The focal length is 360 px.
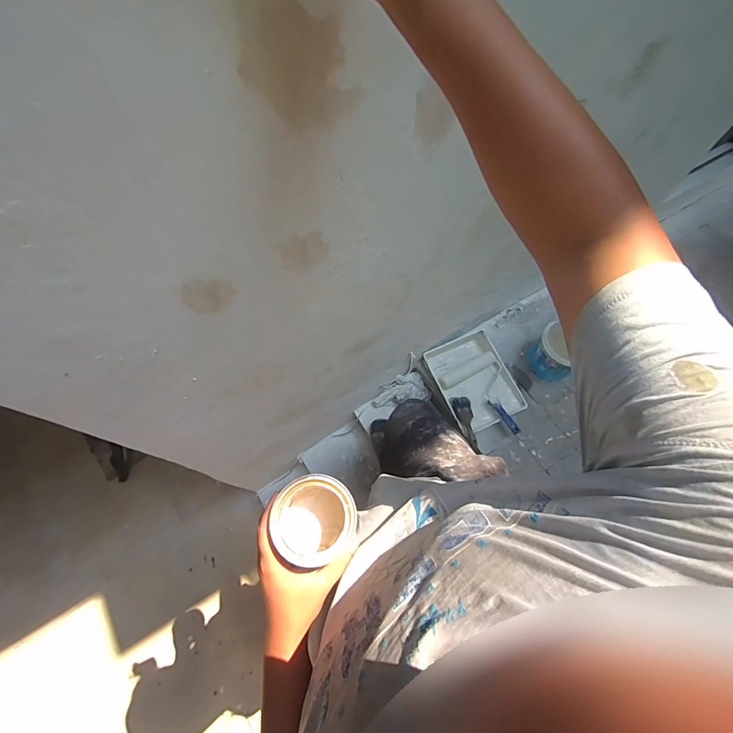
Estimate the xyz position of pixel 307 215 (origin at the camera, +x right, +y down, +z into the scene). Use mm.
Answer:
(-88, -225, 534)

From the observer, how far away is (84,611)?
5.208 feet

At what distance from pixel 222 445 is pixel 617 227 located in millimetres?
968

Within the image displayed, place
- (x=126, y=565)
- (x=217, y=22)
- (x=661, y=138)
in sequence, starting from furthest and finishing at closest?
(x=126, y=565)
(x=661, y=138)
(x=217, y=22)

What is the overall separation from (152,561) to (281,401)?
4.249 ft

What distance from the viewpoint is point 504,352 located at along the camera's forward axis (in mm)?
1498

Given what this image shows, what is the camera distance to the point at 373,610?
0.32 metres

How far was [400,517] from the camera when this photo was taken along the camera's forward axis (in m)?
0.45

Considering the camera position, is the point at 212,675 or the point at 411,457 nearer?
the point at 411,457

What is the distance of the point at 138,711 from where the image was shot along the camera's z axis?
148.0 cm

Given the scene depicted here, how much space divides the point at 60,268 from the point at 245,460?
95.2 centimetres

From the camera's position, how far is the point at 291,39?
1.097 feet

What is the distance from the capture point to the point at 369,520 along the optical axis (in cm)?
51.5

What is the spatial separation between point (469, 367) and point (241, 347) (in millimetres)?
990

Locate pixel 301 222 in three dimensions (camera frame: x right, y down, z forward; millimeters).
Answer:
(-98, -216, 538)

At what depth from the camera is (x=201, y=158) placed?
15.24 inches

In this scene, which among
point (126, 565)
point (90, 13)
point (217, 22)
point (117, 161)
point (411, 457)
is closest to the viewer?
point (90, 13)

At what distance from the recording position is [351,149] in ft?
1.59

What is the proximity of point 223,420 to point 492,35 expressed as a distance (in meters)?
0.87

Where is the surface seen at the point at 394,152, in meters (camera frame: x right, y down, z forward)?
(0.041, -0.306, 0.514)

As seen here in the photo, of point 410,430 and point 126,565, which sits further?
point 126,565

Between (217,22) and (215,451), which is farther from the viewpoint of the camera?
(215,451)

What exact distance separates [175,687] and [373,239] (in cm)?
195.9
